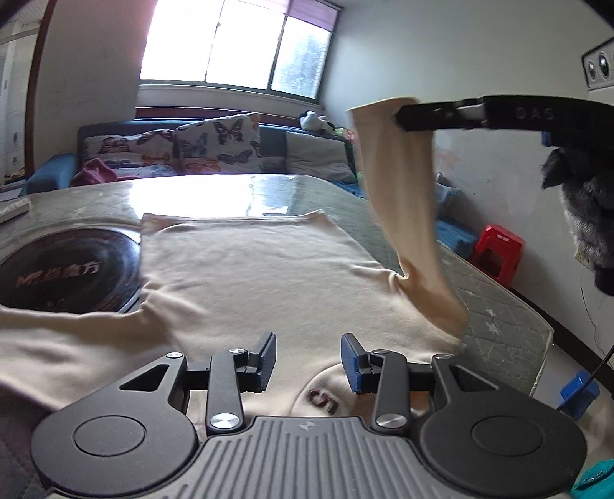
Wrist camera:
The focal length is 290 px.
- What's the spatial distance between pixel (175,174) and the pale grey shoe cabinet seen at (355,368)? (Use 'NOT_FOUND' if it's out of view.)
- NOT_FOUND
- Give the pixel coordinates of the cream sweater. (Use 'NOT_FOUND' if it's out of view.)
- (261,269)
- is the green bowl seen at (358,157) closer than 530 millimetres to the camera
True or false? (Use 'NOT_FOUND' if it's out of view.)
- NOT_FOUND
